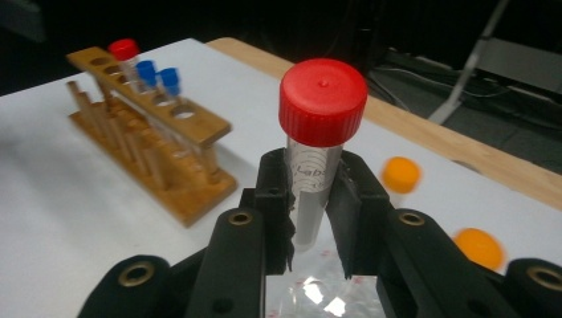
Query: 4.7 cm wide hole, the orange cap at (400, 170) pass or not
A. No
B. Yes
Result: B. Yes
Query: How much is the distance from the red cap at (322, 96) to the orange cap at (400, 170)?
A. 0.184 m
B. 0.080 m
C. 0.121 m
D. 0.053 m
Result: C. 0.121 m
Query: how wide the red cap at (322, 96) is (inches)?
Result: 0.7 in
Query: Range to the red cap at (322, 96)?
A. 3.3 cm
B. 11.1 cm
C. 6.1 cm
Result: C. 6.1 cm
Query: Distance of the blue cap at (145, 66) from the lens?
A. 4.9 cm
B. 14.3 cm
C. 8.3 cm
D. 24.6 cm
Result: D. 24.6 cm
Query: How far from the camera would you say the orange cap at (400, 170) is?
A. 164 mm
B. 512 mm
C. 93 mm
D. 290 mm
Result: A. 164 mm
